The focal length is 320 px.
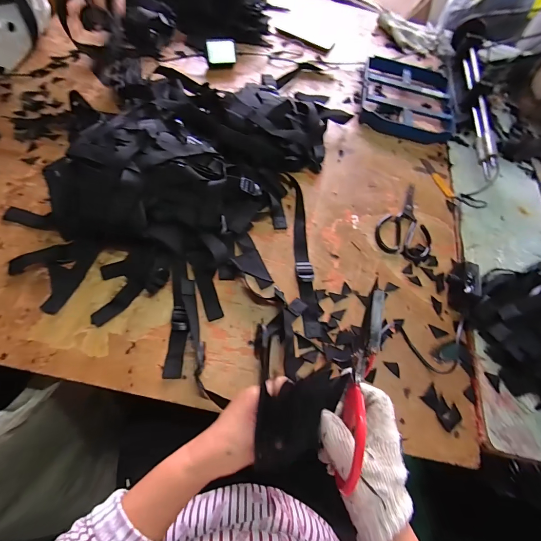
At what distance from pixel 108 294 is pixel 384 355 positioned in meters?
0.433

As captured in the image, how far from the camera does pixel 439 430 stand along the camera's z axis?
0.460m

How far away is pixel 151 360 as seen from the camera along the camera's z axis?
1.465 feet

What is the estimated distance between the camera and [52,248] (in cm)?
49.7

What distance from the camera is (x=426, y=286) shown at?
556 millimetres

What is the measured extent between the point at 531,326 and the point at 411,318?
16.7 centimetres

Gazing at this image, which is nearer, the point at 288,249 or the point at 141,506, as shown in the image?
the point at 141,506

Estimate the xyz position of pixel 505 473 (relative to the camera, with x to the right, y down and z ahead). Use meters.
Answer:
(0.642, 0.554, 0.868)

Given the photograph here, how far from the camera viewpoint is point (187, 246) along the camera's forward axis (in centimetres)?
50.4

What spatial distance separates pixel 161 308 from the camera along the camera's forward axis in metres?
0.479

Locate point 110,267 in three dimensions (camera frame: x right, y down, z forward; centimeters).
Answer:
(-24.9, -0.5, 49.5)

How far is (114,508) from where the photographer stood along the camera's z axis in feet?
0.953

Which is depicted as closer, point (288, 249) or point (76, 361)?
point (76, 361)

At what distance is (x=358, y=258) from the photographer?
0.571 metres

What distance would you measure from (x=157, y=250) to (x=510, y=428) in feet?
1.893

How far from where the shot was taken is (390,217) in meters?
0.612

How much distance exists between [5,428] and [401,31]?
4.000 ft

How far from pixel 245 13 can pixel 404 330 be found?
0.840 meters

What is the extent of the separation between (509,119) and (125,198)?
902 mm

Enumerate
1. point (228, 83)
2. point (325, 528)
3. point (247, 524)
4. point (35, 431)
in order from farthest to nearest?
point (228, 83), point (35, 431), point (325, 528), point (247, 524)

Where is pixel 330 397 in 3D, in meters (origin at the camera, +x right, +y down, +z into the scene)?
(0.062, 0.132, 0.329)

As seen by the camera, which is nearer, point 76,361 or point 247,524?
point 247,524

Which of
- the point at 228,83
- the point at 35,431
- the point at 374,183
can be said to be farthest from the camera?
the point at 228,83
